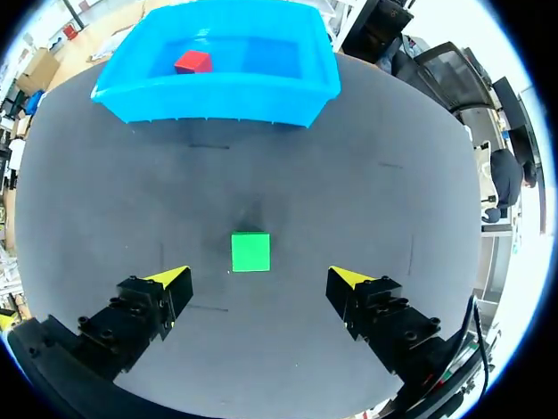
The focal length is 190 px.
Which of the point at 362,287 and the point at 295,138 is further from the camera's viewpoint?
the point at 295,138

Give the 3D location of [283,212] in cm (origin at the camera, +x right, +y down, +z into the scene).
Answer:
(0.4, 0.3, 17.2)

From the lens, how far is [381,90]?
0.680 ft

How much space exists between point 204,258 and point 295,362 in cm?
15.9

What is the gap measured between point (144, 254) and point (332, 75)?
22.8 cm

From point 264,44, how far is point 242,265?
26.6 cm

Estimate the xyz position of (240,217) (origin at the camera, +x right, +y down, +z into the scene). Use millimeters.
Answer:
(-34, 8, 165)

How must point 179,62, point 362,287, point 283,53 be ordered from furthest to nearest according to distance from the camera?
point 283,53 > point 179,62 > point 362,287

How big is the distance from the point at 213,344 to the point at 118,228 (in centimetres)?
15.7

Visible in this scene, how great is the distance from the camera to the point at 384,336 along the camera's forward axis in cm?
5.0

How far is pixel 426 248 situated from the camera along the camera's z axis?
20.2 centimetres

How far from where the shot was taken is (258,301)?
0.16 metres

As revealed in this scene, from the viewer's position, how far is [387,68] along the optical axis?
100.1cm

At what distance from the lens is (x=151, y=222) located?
15.0cm

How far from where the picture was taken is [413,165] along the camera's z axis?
20.5cm

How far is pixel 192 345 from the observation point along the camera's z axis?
147mm

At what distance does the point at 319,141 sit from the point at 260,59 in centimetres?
13.0

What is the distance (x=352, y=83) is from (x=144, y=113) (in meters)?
0.26

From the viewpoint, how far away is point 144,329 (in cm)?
4.1

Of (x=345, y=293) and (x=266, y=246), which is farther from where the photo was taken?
(x=266, y=246)

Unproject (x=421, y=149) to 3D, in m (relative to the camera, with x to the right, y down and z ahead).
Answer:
(0.214, -0.086, 0.211)

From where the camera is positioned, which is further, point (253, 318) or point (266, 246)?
point (253, 318)

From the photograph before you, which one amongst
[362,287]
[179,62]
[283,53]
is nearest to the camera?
[362,287]
